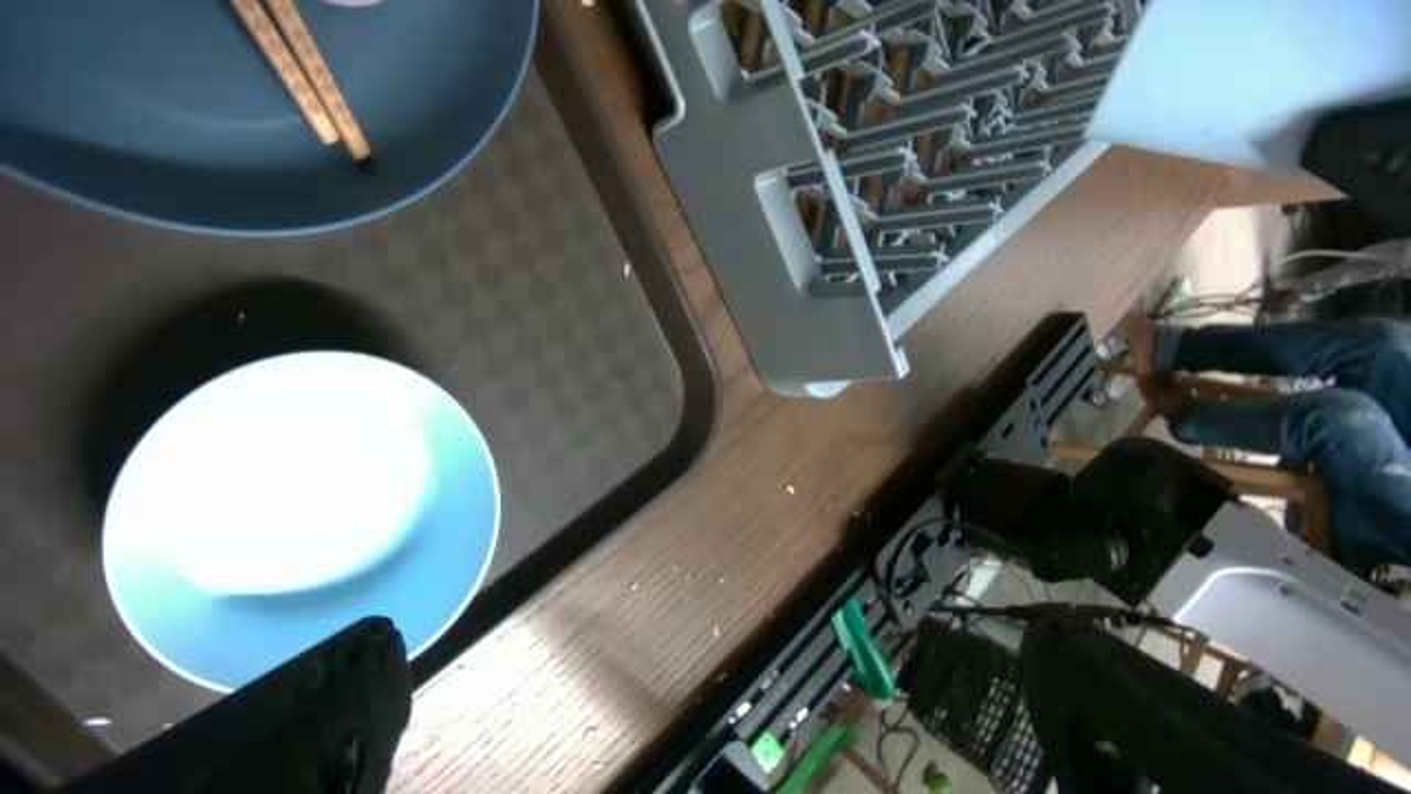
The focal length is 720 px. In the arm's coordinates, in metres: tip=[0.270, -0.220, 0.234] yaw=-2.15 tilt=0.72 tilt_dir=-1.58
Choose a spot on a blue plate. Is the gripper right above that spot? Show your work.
Blue plate: pixel (155, 124)
Going straight down, the gripper lands at: (357, 436)
Error right in the picture: about -0.059 m
Error up in the picture: about 0.111 m
Picture right, in the arm's axes = (cos(yaw), sin(yaw)) = (cos(-2.15), sin(-2.15)) = (-0.547, -0.837)
Picture up, in the arm's axes = (-sin(yaw), cos(yaw)) = (0.837, -0.547)
Move = error right * picture right + error up * picture up = -0.059 * (-0.547, -0.837) + 0.111 * (0.837, -0.547) = (0.125, -0.011) m
New position = tip + move = (0.270, -0.220) + (0.125, -0.011) = (0.395, -0.231) m
Distance to move = sqrt(0.125^2 + (-0.011)^2) = 0.125 m
Lined up (within 0.02 m)? 0.125 >= 0.02, so no
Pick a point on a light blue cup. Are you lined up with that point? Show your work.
Light blue cup: pixel (300, 519)
Going straight down, the gripper lands at: (357, 436)
Error right in the picture: about -0.020 m
Error up in the picture: about -0.031 m
Picture right, in the arm's axes = (cos(yaw), sin(yaw)) = (cos(-2.15), sin(-2.15)) = (-0.547, -0.837)
Picture up, in the arm's axes = (-sin(yaw), cos(yaw)) = (0.837, -0.547)
Move = error right * picture right + error up * picture up = -0.020 * (-0.547, -0.837) + (-0.031) * (0.837, -0.547) = (-0.015, 0.034) m
New position = tip + move = (0.270, -0.220) + (-0.015, 0.034) = (0.255, -0.186) m
Distance to move = sqrt((-0.015)^2 + 0.034^2) = 0.037 m
Lined up (within 0.02 m)? 0.037 >= 0.02, so no
